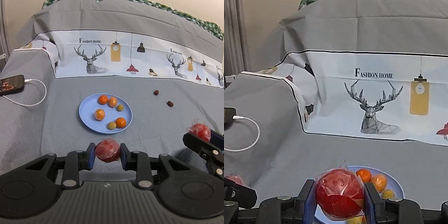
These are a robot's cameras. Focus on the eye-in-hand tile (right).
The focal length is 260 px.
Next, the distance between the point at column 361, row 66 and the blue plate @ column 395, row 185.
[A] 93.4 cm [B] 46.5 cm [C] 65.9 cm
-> B
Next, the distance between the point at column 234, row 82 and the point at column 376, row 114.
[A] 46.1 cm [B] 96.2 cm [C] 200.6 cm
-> A
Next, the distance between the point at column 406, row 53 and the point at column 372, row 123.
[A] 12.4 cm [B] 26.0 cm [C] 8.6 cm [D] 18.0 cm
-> B
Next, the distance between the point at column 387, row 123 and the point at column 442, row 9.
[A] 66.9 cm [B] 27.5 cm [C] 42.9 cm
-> C
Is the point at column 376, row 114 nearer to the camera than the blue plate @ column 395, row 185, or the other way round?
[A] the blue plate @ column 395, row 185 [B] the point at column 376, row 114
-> A
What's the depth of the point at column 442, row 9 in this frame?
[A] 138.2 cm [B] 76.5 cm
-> B
